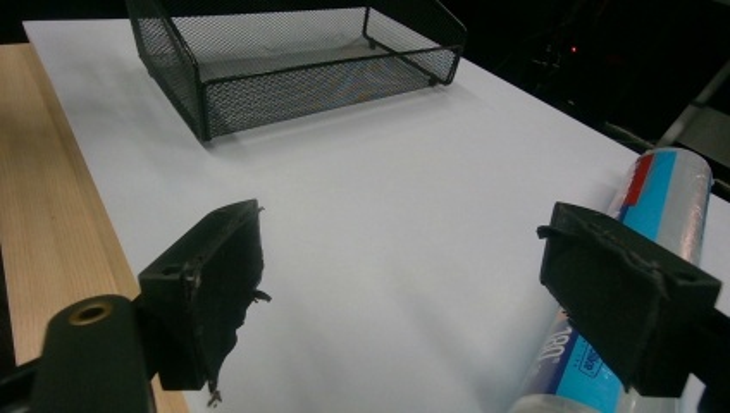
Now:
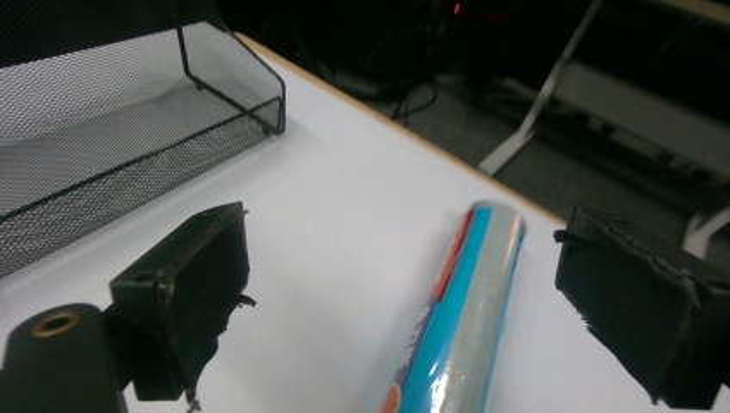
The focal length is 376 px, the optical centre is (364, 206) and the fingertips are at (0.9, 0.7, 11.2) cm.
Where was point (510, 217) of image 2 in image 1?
[697, 162]
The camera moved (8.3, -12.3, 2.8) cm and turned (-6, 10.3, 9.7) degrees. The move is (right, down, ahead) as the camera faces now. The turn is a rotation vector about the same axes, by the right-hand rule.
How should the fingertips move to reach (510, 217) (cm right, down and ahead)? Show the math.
Match in image 1: (697, 162)
Lens distortion: small
Without the rotation = (697, 162) rotated by (6, -10.3, -9.7) degrees = (585, 85)
Shift in y = 85 - 217 = -132 px
Pixels from centre = 85 - 206 = -121 px
Depth = (focal length * move down - pixels from centre * move ahead) / shift = (376 * (-12.3) - (-121) * 2.8) / (-132) = (-4624.8 - (-338.8)) / (-132) = -4286 / (-132) = 32.5 cm
Right of the camera = (x - centre x) * depth / focal length = (510 - 364) * 32.5 / 376 = 12.6 cm
Down from the camera = (y - centre y) * depth / focal length = (217 - 206) * 32.5 / 376 = 1.0 cm
Offset = (right, down, depth) - fingertips = (12.6, 1.0, 32.5) - (0.9, 0.7, 11.2) = (11.7, 0.3, 21.3) cm
Between the fingers? no
